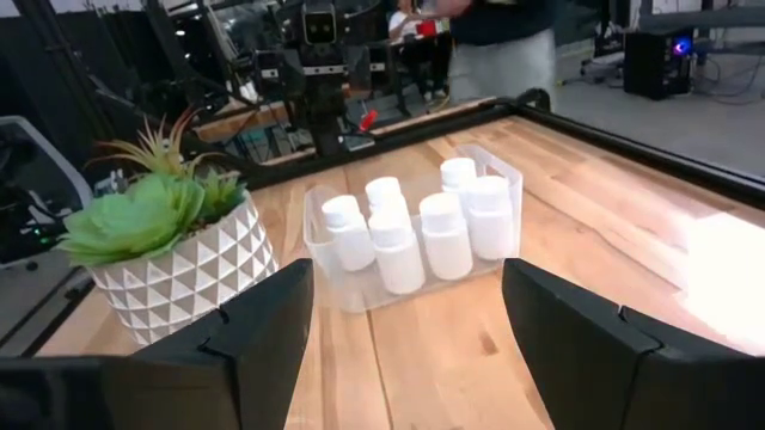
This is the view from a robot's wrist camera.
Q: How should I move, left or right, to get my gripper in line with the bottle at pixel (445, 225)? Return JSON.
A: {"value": "right"}
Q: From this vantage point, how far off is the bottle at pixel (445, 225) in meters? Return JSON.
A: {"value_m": 0.304}
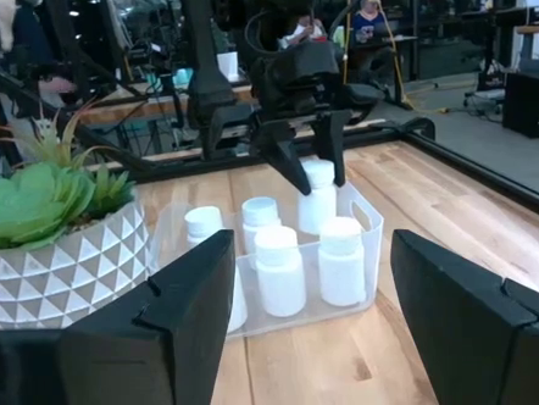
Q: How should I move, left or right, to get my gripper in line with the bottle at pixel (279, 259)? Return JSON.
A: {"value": "left"}
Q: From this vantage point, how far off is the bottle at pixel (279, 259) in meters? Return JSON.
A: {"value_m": 0.310}
